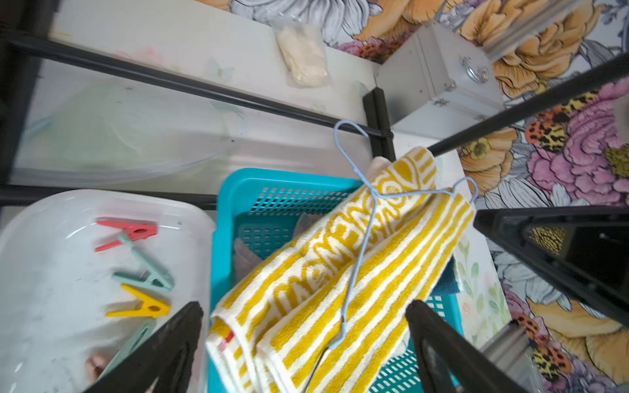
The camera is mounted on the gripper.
<question>Which of the white tray near <60, 291> and the teal basket near <265, 198> is the more distant one from the gripper's fingertips?</question>
<answer>the white tray</answer>
<question>Imagine someone sliding the white tray near <60, 291> over to the yellow-striped towel near <265, 326>. Right or left, in the image?</question>
<answer>right</answer>
<question>Which horizontal direction should the red clothespin near <138, 231> be moved so that it is in the centre of the image, not off to one side?</question>
<answer>right</answer>
